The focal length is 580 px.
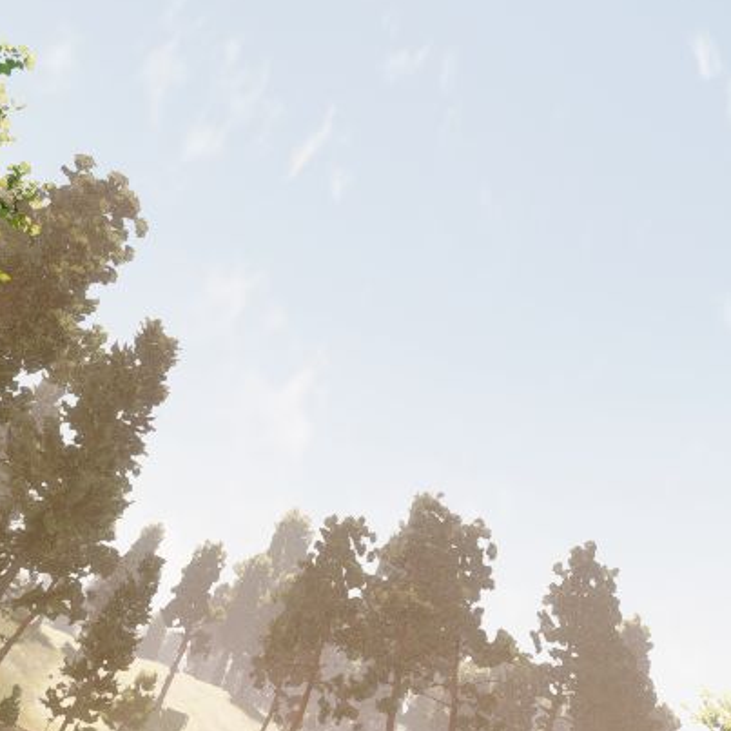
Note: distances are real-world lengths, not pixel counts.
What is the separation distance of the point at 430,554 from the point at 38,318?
43206mm

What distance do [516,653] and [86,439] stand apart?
46.0 metres

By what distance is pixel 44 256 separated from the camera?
39.9m

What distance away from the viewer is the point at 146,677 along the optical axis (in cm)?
5080

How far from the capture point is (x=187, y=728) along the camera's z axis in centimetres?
7128

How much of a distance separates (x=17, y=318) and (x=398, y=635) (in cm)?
4488

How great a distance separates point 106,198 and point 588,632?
231 feet

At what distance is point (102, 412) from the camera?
4211cm

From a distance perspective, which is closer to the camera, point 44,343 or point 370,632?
point 44,343

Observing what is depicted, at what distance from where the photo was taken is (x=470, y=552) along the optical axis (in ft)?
224

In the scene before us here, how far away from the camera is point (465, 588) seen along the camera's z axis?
192ft

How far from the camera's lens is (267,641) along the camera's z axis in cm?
6289

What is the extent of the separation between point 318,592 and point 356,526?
25.6 feet

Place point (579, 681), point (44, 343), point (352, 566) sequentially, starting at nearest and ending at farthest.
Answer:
1. point (44, 343)
2. point (352, 566)
3. point (579, 681)

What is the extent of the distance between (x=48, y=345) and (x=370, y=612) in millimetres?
37081

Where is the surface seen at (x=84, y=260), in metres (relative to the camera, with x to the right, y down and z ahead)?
(-20.23, -7.12, 42.10)

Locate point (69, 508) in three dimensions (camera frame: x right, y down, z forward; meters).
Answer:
(-20.54, 10.14, 38.05)

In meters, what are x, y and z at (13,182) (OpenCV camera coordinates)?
(-5.61, -2.80, 9.45)

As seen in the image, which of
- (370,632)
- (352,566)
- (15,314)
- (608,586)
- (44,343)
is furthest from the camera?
(608,586)

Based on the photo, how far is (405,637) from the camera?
55093 mm

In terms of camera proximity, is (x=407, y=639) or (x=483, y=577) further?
(x=483, y=577)

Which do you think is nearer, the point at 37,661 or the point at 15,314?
the point at 15,314

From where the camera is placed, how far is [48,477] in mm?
43191
